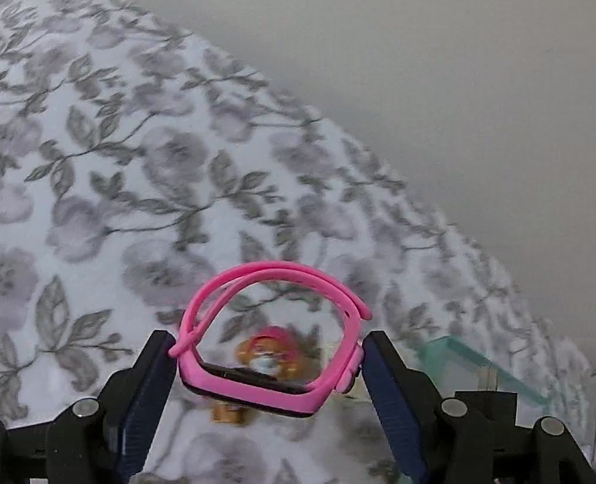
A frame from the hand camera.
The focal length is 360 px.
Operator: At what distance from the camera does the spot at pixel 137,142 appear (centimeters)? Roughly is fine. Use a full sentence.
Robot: The camera sees the spot at pixel 137,142 at a depth of 30 cm.
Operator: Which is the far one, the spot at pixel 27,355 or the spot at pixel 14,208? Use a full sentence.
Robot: Of the spot at pixel 27,355 and the spot at pixel 14,208, the one sitting further away is the spot at pixel 14,208.
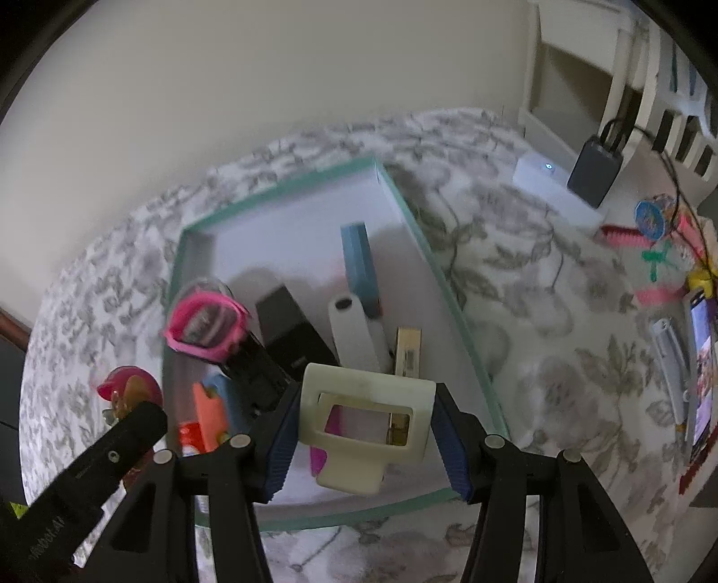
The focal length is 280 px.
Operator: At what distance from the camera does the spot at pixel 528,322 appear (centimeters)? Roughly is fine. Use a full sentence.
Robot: The camera sees the spot at pixel 528,322 at a depth of 19 cm.
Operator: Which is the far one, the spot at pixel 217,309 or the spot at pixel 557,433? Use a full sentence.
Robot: Of the spot at pixel 217,309 and the spot at pixel 557,433, the one sitting further away is the spot at pixel 217,309.
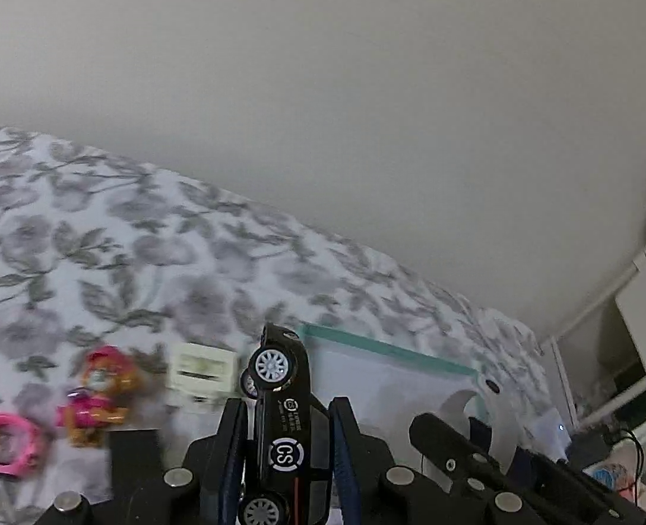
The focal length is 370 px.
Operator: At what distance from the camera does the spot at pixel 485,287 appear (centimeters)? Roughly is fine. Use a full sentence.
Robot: The camera sees the spot at pixel 485,287 at a depth of 57 cm.
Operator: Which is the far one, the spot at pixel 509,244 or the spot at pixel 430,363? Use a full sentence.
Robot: Of the spot at pixel 509,244 and the spot at pixel 430,363, the one sitting further away is the spot at pixel 509,244.
